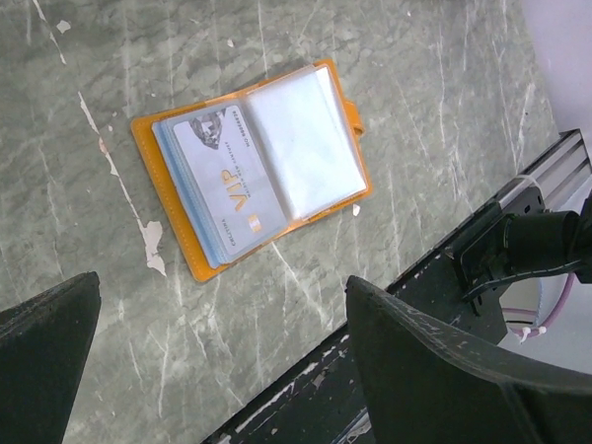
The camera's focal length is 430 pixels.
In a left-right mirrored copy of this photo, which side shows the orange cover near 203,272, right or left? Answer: right
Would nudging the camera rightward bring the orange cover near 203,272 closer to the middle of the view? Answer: no
